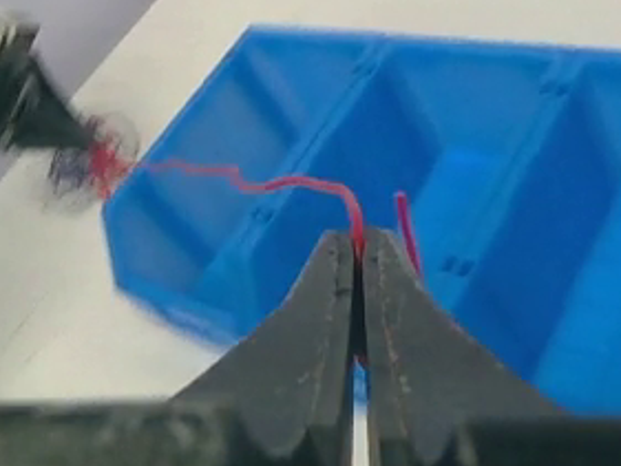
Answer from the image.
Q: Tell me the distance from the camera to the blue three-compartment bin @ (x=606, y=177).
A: In camera coordinates, the blue three-compartment bin @ (x=606, y=177) has a depth of 565 mm.
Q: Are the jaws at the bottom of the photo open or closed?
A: They are closed, with their tips together.
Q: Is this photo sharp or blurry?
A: The photo is rather blurry, with soft edges and little fine detail.
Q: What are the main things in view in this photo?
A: blue divided bin, red wire-like strand, dark gripper fingers, pale surface
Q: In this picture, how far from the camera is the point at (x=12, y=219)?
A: Looking through the camera, the point at (x=12, y=219) is about 919 mm away.
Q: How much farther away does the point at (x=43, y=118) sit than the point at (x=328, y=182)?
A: The difference in camera distance, the point at (x=43, y=118) minus the point at (x=328, y=182), is 196 mm.
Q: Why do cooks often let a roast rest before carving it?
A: Resting helps the meat hold on to its juices when it is cut.
